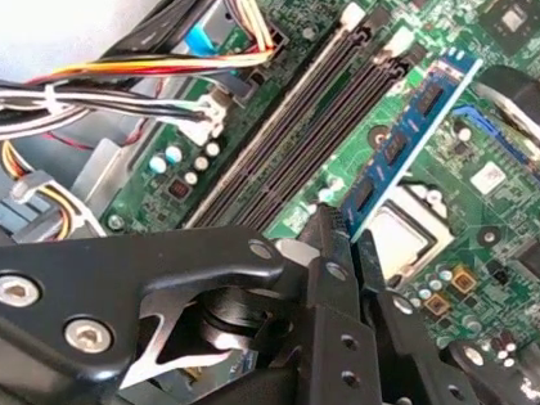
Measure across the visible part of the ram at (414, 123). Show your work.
Physical size ≈ 6.1 cm
Endpoints: (346, 223), (464, 53)
Size in pixels = √((464 - 346)² + (223 - 53)²) = 207 px
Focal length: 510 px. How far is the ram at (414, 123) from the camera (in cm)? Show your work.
Distance = focal length × physical size / size in pixels = 510 × 6.1 / 207 = 15.0 cm
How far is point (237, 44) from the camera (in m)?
0.219
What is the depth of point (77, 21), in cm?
23.4
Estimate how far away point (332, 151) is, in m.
0.235
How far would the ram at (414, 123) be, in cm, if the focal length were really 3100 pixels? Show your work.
Distance = focal length × physical size / size in pixels = 3100 × 6.1 / 207 = 91.4 cm
